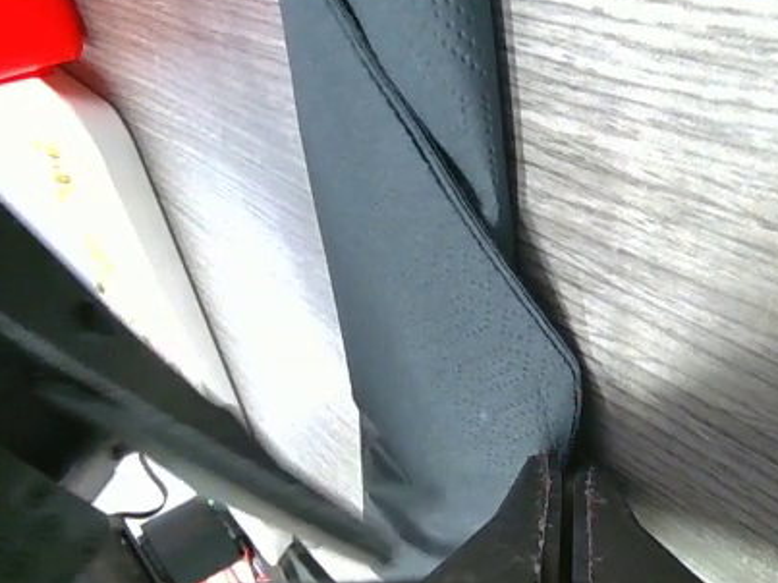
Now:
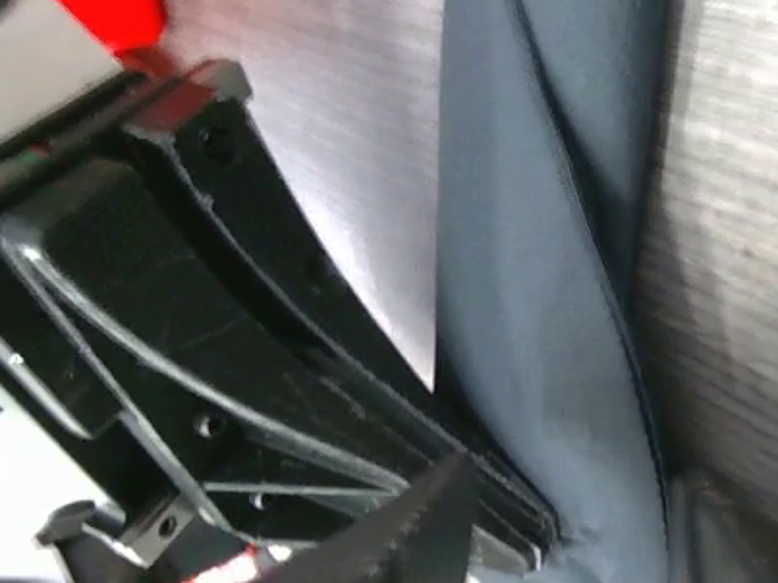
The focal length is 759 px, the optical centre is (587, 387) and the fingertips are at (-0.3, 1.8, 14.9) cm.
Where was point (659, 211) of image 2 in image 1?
[537, 210]
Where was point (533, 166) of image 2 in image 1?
[390, 148]
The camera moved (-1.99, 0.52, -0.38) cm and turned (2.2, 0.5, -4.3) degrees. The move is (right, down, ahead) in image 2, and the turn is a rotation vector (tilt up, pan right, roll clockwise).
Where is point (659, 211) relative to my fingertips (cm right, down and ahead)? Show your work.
In image 1: (537, 210)
Lens distortion: small
Corrected for the turn = (537, 210) rotated by (-2.2, -0.5, 4.3) degrees = (543, 237)
Parallax in x = 543 − 659 = -116 px
Pixels from centre = 543 − 587 = -44 px
Depth = (focal length × move right − pixels from centre × move ahead) / parallax = (759 × (-1.99) − (-44) × (-0.38)) / (-116) = (-1510.41 − 16.72) / (-116) = -1527.13 / (-116) = 13.2 cm
Right of the camera = (x − centre x) × depth / focal length = (659 − 587) × 13.2 / 759 = 1.3 cm
Down from the camera = (y − centre y) × depth / focal length = (211 − 387) × 13.2 / 759 = -3.1 cm
Offset = (right, down, depth) − fingertips = (1.3, -3.1, 13.2) − (-0.3, 1.8, 14.9) = (1.6, -4.9, -1.7) cm
If I closed now, would that point be between the fingertips? no
